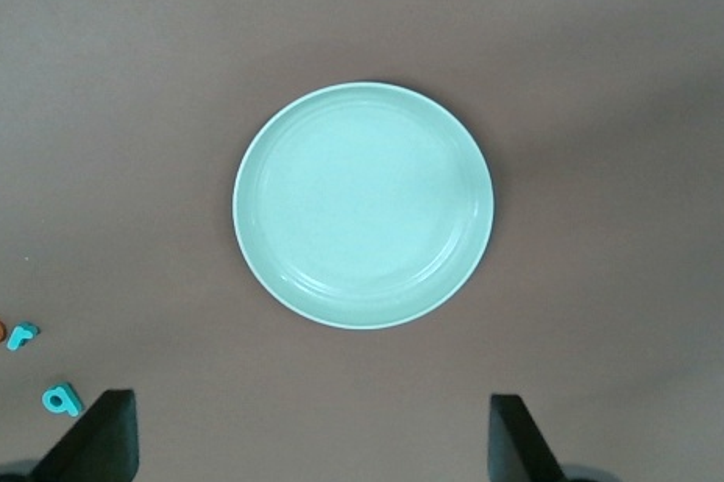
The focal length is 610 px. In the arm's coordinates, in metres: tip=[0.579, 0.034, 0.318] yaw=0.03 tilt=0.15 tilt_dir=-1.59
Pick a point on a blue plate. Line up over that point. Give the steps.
Blue plate: at (362, 194)
Spot straight below the gripper: (342, 158)
Error right in the image ≈ 0.015 m
Error up in the image ≈ -0.029 m
Image right, in the arm's axes = (cos(yaw), sin(yaw)) = (cos(0.03), sin(0.03)) = (1.000, 0.030)
Image up, in the arm's axes = (-sin(yaw), cos(yaw)) = (-0.030, 1.000)
Move = error right · image right + error up · image up = 0.015 · (1.000, 0.030) + (-0.029) · (-0.030, 1.000) = (0.016, -0.029) m
New position = tip + move = (0.579, 0.034) + (0.016, -0.029) = (0.595, 0.005) m
Length of the move = √(0.016² + (-0.029)²) = 0.033 m
Lined up before moving (within 0.02 m)? 0.033 ≥ 0.02, so no
